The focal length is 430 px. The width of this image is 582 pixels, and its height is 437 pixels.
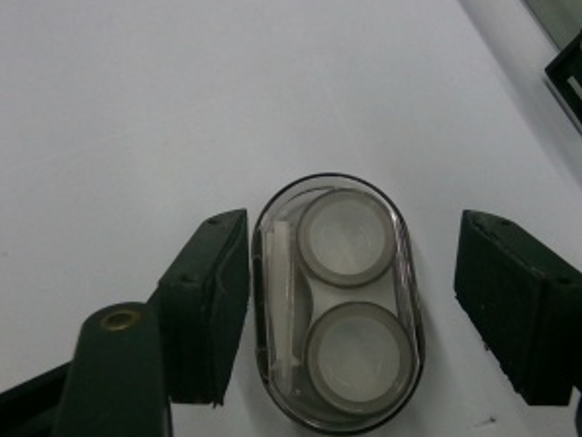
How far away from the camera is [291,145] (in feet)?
0.45

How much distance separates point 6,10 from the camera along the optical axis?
158mm

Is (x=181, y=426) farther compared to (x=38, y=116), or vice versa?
(x=38, y=116)

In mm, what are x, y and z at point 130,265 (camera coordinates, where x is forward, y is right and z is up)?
(128, -47, -14)

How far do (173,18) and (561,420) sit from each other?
0.574ft

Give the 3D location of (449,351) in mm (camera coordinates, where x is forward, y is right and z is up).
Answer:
(116, 44, -37)

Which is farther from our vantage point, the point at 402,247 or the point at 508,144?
the point at 508,144

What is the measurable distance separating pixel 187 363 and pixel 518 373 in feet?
0.18

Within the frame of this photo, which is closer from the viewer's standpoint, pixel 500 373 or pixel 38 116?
pixel 500 373

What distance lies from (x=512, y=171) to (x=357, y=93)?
56 mm

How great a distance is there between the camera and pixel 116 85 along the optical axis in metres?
0.15

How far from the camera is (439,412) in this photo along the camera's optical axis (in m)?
0.11

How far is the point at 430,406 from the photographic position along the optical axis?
0.11 metres

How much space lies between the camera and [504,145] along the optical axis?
13.3 cm

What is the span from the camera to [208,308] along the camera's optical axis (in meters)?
0.07

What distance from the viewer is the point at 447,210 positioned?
0.13 meters

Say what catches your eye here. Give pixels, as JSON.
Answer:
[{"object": "small clear oval case", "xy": [339, 304]}]

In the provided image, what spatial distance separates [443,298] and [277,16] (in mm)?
112
